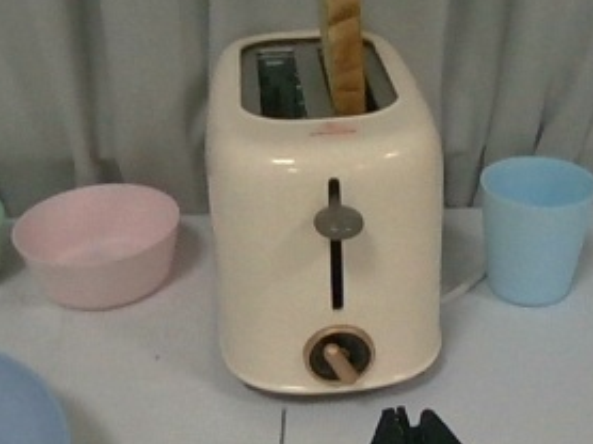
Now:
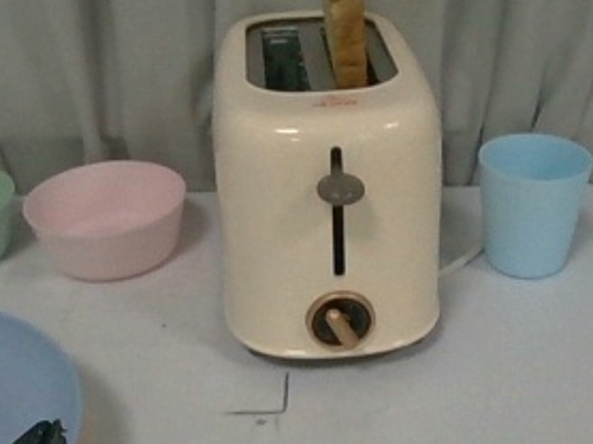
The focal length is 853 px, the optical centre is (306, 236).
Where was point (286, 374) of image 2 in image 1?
[283, 410]
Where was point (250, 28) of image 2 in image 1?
[245, 50]
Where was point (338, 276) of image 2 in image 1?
[336, 310]
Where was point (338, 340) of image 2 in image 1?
[336, 375]
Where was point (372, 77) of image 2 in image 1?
[370, 103]
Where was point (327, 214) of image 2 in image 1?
[325, 248]
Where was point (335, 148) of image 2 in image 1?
[333, 179]
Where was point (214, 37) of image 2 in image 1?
[208, 58]
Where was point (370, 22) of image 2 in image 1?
[368, 43]
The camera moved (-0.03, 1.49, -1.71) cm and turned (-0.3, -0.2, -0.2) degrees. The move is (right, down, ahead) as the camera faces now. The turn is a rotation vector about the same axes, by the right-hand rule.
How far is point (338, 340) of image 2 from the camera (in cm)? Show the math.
Match in image 1: (336, 375)
Lens distortion: small
Without the rotation = (336, 375) rotated by (0.3, 0.2, 0.2) degrees = (338, 371)
Disparity in y = 371 - 340 = 31 px
Pixels from centre = 371 - 236 = 135 px
Depth = (focal length * move down - pixels from centre * move ahead) / disparity = (853 * 1.49 - 135 * (-1.71)) / 31 = (1270.97 - (-230.85)) / 31 = 1501.82 / 31 = 48.4 cm
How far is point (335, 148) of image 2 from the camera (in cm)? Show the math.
Match in image 1: (333, 179)
Lens distortion: small
Without the rotation = (333, 179) rotated by (0.3, 0.2, 0.2) degrees = (336, 175)
Disparity in y = 175 - 148 = 27 px
Pixels from centre = 175 - 236 = -61 px
Depth = (focal length * move down - pixels from centre * move ahead) / disparity = (853 * 1.49 - (-61) * (-1.71)) / 27 = (1270.97 - 104.31) / 27 = 1166.66 / 27 = 43.2 cm
